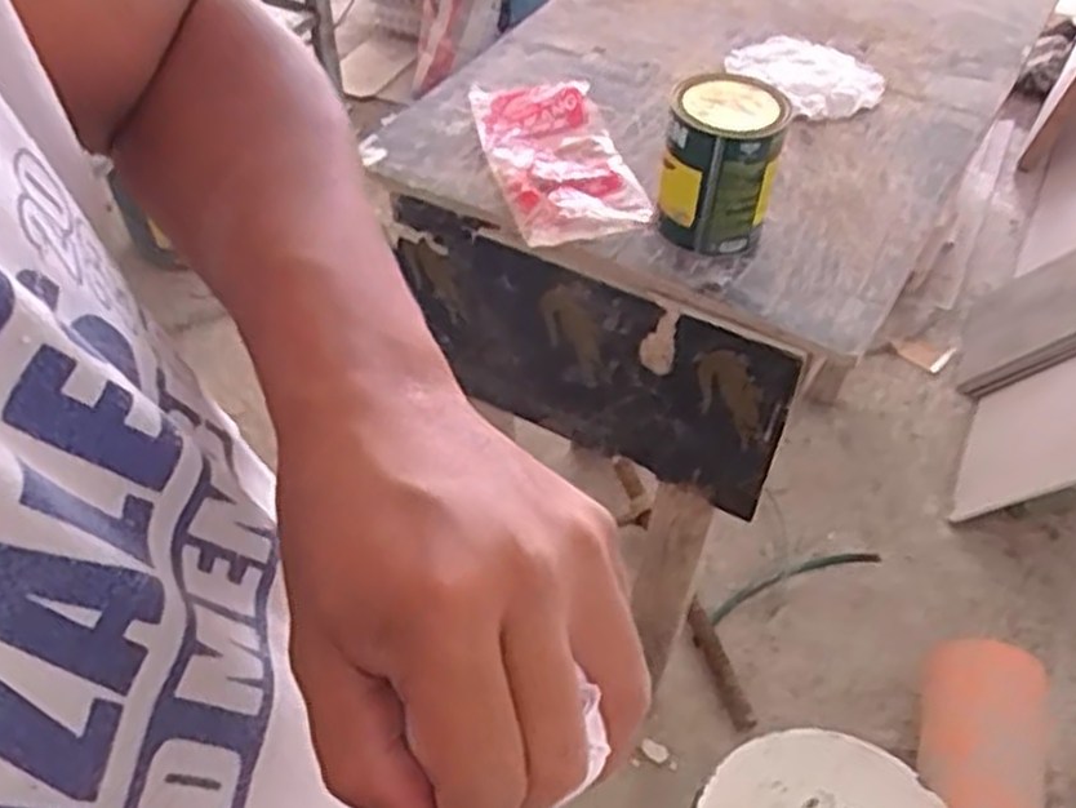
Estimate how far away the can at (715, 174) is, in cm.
89.4
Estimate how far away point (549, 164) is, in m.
0.996
